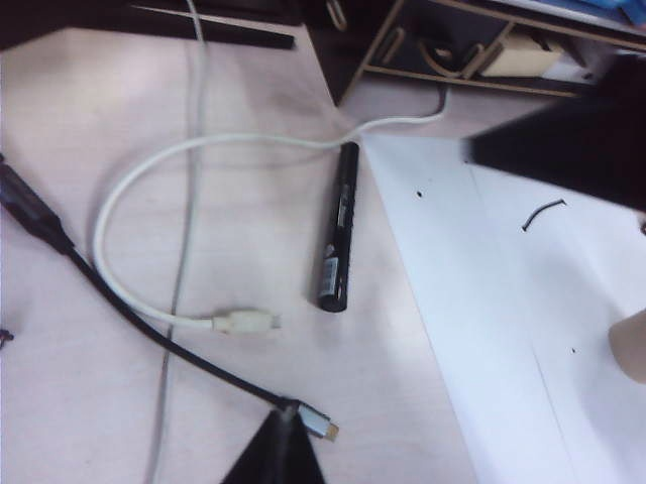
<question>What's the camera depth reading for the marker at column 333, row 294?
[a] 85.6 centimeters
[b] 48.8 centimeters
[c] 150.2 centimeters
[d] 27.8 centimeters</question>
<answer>[d] 27.8 centimeters</answer>
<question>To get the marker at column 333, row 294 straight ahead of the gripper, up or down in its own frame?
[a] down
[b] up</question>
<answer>[a] down</answer>
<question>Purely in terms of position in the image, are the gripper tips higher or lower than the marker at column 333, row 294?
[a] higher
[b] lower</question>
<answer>[b] lower</answer>
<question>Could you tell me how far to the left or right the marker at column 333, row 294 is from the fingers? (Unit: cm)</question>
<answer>right 0.9 centimeters</answer>
